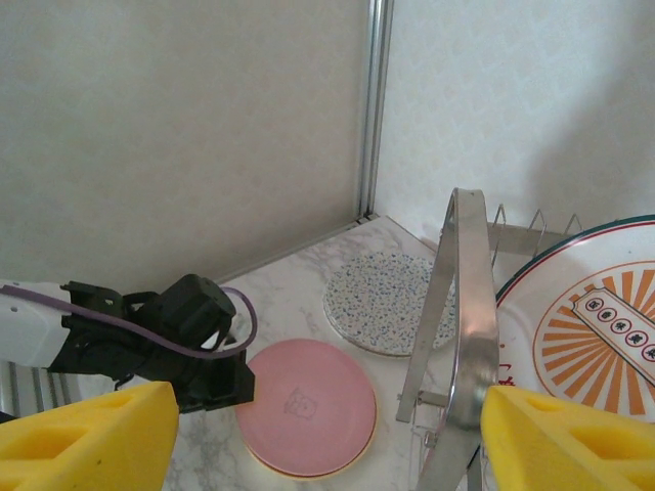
Check if point 640,378 is closer to camera than point 597,143. Return a boolean.
true
Please compare point 530,204 and point 368,448 and say which is nearer to the camera.
point 368,448
Tell me the distance between the camera and point 264,463.
0.504 metres
Please report the distance between the lens and point 38,95.
0.517 metres
Estimate the distance that separates point 530,204 and point 38,95.
0.720 metres
depth of point 590,139
0.527 metres
